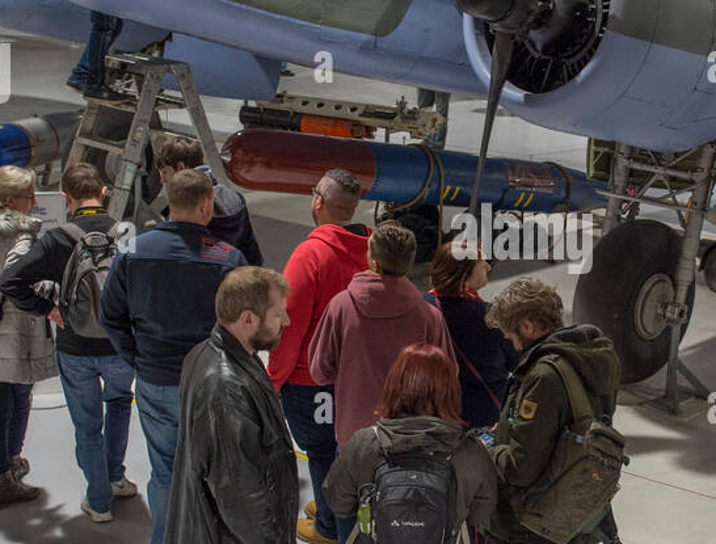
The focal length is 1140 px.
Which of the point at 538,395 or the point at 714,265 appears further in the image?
the point at 714,265

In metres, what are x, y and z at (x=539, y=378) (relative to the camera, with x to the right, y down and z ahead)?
(0.67, 0.39, 4.16)

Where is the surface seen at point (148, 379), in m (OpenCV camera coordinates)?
(-0.94, 0.49, 5.39)

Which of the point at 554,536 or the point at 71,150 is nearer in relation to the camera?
the point at 554,536

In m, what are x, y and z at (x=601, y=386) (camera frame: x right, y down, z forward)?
(0.91, 0.43, 4.22)

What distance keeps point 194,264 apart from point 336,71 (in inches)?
203

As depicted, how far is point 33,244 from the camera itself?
616 cm

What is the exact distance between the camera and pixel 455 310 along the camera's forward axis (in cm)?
529

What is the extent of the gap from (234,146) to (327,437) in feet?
13.8

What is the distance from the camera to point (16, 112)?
1929 cm

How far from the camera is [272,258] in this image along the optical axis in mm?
11493

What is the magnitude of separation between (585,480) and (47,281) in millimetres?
3192

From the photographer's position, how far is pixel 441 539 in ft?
12.5

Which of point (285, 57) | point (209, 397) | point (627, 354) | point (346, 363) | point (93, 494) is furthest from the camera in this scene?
point (285, 57)

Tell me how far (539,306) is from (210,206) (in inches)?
71.9

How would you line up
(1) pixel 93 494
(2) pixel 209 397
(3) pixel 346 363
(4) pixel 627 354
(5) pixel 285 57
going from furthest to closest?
(5) pixel 285 57 > (4) pixel 627 354 > (1) pixel 93 494 > (3) pixel 346 363 > (2) pixel 209 397

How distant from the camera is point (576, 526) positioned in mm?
4171

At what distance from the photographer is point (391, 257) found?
5.06 m

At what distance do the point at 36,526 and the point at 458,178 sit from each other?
5.25 metres

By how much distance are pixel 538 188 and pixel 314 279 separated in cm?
549

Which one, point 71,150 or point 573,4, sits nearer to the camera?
point 573,4

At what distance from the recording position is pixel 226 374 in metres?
4.05

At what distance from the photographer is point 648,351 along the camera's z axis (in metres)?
8.24
